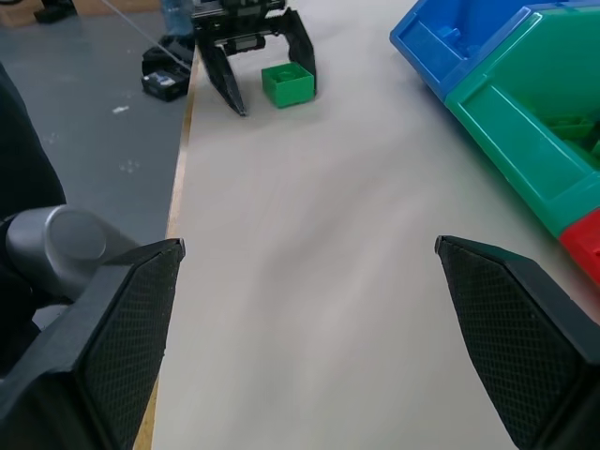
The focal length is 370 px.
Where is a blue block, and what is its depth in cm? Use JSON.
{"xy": [444, 37], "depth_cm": 27.3}
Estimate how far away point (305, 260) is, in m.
0.199
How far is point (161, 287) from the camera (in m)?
0.085
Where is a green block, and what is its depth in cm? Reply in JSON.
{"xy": [288, 83], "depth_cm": 28.6}
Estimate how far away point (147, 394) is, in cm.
7.5
